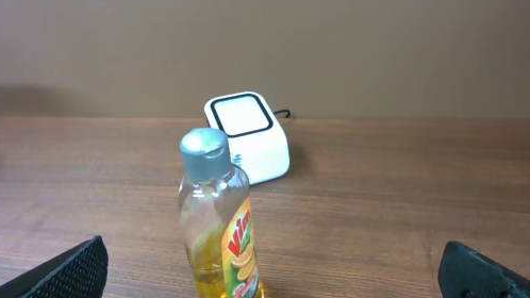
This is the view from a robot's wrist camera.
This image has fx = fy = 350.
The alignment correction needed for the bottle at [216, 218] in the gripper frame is 3.8 cm to the left and 7.6 cm down.
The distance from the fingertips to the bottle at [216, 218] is 14.0 cm.
